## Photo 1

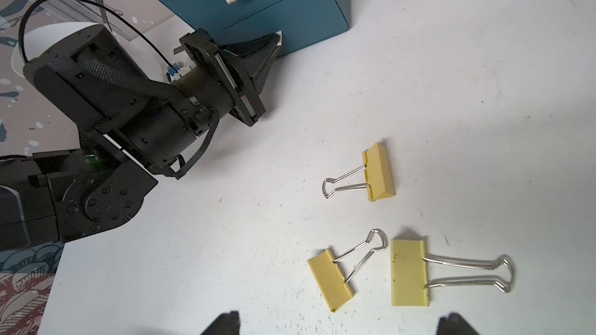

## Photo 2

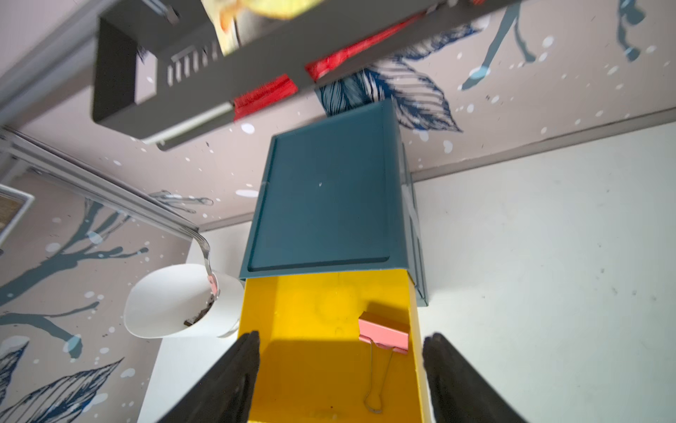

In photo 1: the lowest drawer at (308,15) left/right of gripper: left
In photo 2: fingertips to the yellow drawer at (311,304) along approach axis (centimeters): 15
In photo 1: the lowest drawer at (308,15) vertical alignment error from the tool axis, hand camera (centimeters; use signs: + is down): -10
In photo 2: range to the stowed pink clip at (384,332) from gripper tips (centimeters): 16
